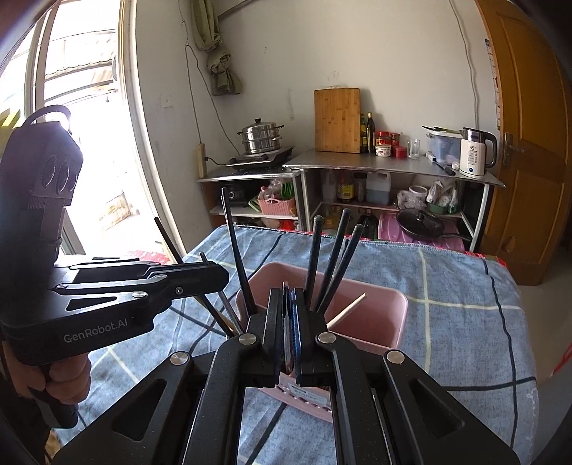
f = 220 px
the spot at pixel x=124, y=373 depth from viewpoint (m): 0.24
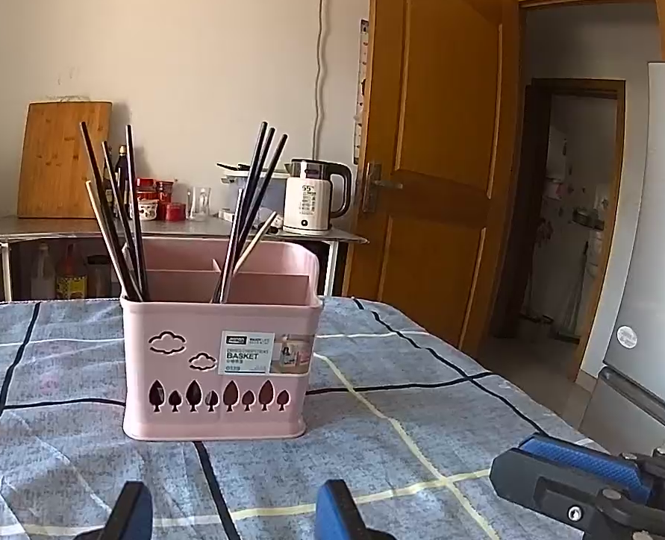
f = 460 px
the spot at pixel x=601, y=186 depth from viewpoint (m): 3.42
